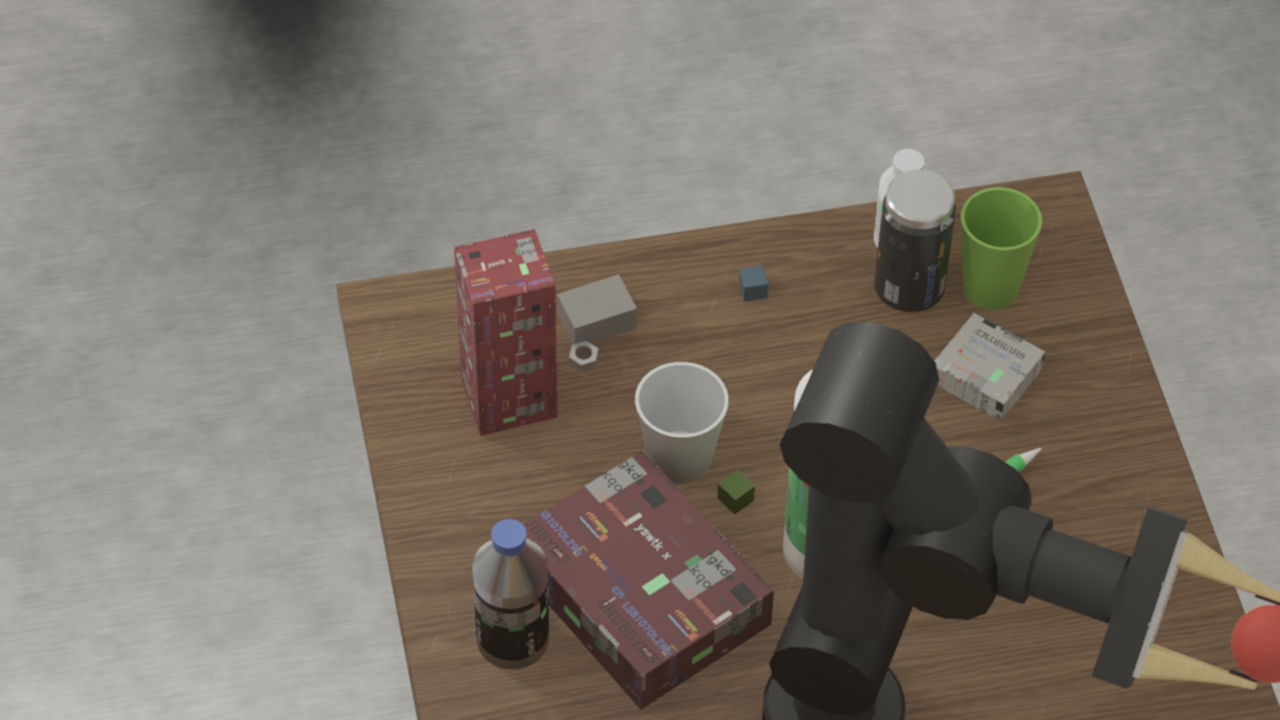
Q1. Could you estimate how far the point at [424, 719] is from the camera?
A1. 9.6 feet

Q2. Find out if the cup near [997, 245] is farther than 7 feet from the camera
A2. Yes

Q3. Could you check which is nearer to the camera, the point at [826, 66] or the bottle near [511, 598]?
A3. The bottle near [511, 598]

Q4. The point at [185, 483] or the point at [667, 476]: which one is farther away from the camera?
A4. The point at [185, 483]

Q5. Depth check: is the point at [545, 241] in front of the point at [776, 652] from the camera's point of view?
A5. No

